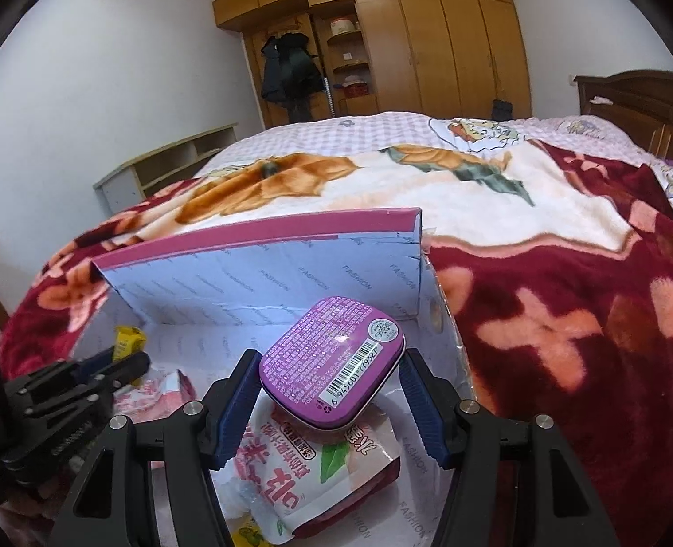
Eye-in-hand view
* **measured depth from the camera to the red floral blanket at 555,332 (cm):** 13.1
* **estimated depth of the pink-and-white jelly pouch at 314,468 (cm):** 8.8
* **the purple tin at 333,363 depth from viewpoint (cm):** 10.3
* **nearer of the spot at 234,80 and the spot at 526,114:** spot at 526,114
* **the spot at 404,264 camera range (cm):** 14.5
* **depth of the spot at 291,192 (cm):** 45.0
